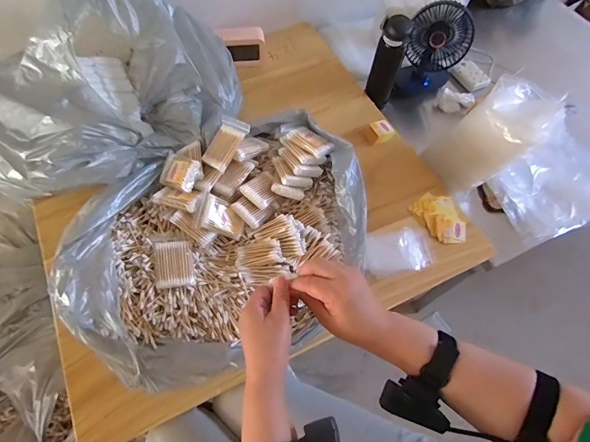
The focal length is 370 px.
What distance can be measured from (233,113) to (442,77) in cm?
58.9

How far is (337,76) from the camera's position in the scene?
93.4 centimetres

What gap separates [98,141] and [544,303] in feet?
4.497

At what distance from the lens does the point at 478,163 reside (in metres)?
0.748

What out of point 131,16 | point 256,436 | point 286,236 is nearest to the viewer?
point 256,436

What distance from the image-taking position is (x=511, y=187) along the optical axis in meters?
0.835

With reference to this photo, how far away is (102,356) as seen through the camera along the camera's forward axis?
1.608 ft

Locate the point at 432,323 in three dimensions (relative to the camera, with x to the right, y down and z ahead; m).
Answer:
(0.437, 0.327, 1.203)

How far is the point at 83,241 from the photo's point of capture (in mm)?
530

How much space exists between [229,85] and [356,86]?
13.79 inches

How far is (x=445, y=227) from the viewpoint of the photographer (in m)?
0.738

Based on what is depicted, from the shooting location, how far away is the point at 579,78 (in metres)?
1.284

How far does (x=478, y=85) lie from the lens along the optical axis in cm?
101.7

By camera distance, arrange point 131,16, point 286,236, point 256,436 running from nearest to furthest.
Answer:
point 256,436 < point 286,236 < point 131,16

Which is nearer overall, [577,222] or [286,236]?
[286,236]

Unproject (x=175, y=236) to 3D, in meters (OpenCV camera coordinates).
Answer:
(-0.202, 0.027, 0.605)

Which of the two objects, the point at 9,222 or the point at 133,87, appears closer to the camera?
the point at 133,87

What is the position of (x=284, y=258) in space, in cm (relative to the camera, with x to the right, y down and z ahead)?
(-1.8, 6.1, 59.9)

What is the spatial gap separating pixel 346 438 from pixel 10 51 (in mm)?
973

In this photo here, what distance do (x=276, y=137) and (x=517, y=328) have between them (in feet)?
3.411

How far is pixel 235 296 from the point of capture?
591mm

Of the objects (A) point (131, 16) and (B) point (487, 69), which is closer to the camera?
(A) point (131, 16)

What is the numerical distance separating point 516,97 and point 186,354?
70.7 cm
